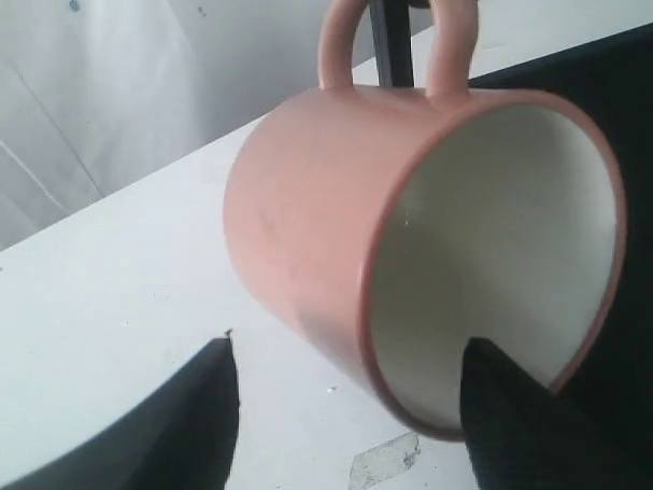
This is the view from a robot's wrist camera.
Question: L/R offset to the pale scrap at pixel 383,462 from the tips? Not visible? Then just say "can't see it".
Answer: right 0.9 in

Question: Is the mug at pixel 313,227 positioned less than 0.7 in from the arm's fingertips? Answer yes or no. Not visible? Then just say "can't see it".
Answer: no

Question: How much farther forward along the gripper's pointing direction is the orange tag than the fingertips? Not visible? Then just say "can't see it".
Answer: can't see it

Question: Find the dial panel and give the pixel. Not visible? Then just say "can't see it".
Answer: can't see it

